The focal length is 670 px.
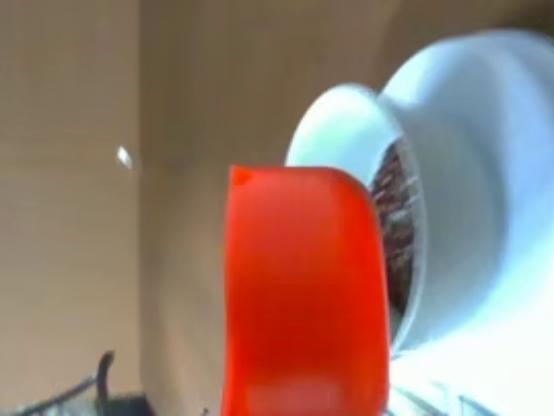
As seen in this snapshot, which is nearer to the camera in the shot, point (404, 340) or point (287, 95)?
point (404, 340)

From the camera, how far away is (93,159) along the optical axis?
104.7cm

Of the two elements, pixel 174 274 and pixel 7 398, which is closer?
pixel 174 274

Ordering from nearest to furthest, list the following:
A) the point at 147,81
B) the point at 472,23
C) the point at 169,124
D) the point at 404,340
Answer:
1. the point at 404,340
2. the point at 472,23
3. the point at 169,124
4. the point at 147,81

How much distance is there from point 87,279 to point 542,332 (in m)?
0.92

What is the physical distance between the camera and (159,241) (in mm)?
959

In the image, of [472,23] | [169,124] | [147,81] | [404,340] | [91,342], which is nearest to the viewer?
[404,340]

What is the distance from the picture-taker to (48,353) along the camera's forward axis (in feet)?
3.50

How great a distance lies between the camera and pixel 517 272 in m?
0.26

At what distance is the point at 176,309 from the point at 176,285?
0.03 m

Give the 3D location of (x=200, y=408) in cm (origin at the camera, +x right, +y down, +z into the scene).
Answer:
(-9.2, 24.0, 79.0)

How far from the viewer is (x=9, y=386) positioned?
1.05 meters

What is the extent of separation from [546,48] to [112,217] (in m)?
0.89

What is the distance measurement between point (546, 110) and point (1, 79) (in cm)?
90.2

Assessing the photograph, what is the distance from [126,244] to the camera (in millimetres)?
1087

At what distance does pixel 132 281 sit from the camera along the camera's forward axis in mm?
1100

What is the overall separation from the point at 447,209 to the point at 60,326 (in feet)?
3.10

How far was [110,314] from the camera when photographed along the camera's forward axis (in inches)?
43.12

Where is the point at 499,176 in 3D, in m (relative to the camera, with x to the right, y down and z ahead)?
(0.085, -0.012, 0.263)

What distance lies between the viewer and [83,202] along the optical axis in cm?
105.0

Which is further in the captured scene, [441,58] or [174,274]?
[174,274]

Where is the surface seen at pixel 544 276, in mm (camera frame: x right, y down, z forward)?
(96, 25, 247)

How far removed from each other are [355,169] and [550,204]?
109mm
